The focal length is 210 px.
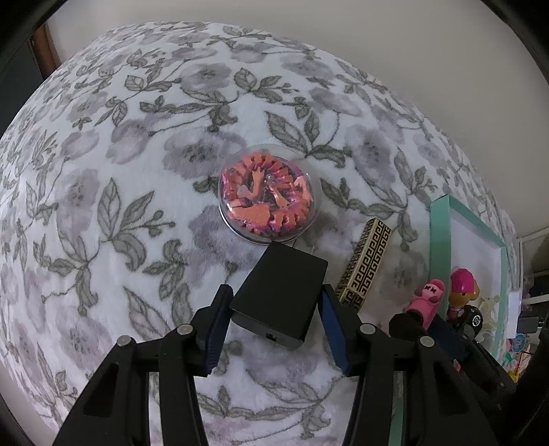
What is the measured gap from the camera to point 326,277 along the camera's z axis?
15.3cm

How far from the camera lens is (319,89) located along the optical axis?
207mm

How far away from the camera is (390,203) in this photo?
0.182 m

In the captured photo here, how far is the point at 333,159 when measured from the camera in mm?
181

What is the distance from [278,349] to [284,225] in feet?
0.284

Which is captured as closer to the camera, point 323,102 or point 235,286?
point 235,286

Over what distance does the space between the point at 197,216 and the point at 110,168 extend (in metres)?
0.102

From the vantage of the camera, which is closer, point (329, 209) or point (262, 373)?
point (262, 373)

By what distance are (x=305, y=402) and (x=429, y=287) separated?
12.6cm

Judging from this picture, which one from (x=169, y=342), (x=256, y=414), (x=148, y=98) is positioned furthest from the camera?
(x=148, y=98)

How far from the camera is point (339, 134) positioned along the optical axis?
7.51 inches

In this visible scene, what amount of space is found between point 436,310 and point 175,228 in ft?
0.640

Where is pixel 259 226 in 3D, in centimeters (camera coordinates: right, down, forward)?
(-0.9, -0.5, 12.7)

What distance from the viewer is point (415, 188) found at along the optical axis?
19.6cm

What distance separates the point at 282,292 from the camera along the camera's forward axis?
0.346ft

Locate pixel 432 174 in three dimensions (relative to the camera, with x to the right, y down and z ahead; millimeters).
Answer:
(209, -81, 211)

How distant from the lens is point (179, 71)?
181 millimetres

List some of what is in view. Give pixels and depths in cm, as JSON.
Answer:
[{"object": "floral blanket", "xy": [120, 178], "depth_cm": 14.0}, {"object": "black charger", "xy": [279, 294], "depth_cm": 10.5}]
